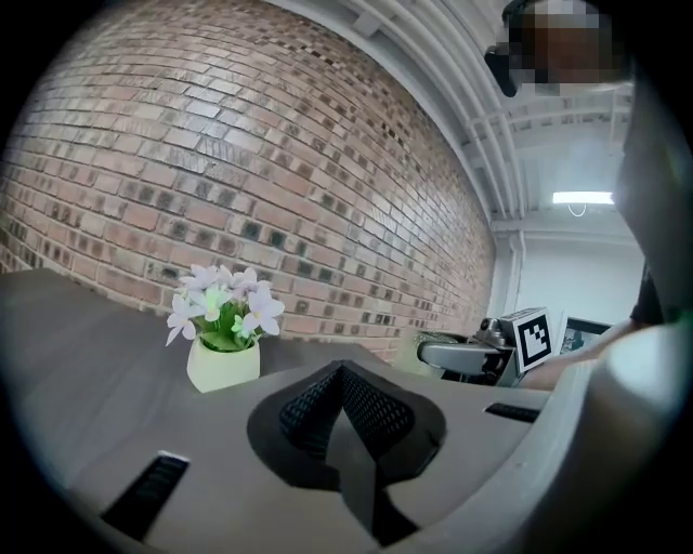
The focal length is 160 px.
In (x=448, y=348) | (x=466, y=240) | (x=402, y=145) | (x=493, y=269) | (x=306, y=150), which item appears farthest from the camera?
(x=493, y=269)

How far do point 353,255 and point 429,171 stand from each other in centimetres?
80.4

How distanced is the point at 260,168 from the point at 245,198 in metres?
0.10

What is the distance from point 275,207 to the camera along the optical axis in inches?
17.17

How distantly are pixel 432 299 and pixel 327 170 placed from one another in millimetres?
950

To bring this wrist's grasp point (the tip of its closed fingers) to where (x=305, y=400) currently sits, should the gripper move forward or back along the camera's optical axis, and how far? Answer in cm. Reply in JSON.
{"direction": "back", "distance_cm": 4.9}

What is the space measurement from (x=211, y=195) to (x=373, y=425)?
54.2 centimetres

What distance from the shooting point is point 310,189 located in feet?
1.59

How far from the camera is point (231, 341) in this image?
0.651 ft

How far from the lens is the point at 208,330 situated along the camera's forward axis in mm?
172

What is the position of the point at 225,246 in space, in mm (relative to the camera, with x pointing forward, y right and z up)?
(377, -322, 82)

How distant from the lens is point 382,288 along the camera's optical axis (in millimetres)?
716

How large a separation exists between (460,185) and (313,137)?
1.37 metres

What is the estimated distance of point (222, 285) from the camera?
201 millimetres

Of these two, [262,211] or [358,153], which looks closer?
[262,211]

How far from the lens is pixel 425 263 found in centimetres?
89.1

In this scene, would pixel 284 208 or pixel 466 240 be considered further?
pixel 466 240

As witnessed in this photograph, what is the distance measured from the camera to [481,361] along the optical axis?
13.9 centimetres

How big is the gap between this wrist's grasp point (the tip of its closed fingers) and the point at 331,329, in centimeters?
50.6

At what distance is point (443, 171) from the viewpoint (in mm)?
968

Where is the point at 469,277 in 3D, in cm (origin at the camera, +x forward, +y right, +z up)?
(142.4, 124.0, -0.9)

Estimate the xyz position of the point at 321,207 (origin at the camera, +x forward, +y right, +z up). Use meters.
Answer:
(0.514, -0.083, 0.230)

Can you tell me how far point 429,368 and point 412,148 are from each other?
1.06 metres

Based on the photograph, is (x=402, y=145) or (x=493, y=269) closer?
(x=402, y=145)

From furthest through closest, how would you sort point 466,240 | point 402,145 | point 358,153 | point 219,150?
point 466,240
point 402,145
point 358,153
point 219,150

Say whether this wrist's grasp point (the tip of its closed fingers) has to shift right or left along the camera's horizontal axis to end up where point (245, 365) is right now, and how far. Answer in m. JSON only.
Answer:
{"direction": "left", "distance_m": 0.171}

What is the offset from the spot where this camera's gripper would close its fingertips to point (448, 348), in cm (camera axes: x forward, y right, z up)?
(4.2, 10.3, -2.5)
